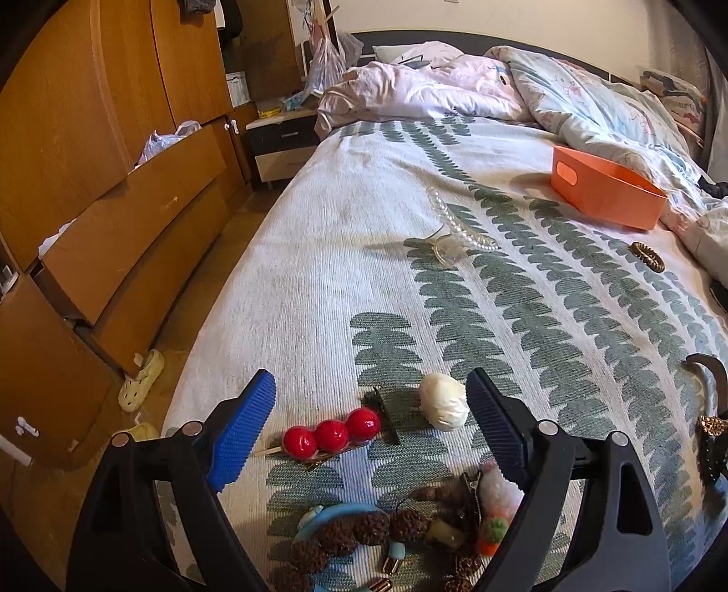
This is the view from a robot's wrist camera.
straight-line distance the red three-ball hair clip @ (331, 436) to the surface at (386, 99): 873 millimeters.
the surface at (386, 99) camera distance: 694 millimeters.
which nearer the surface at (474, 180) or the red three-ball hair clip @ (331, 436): The red three-ball hair clip @ (331, 436).
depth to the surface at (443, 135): 579 millimeters.
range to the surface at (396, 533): 97 millimeters.
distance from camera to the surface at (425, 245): 279 millimeters.
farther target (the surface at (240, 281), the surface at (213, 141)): The surface at (213, 141).
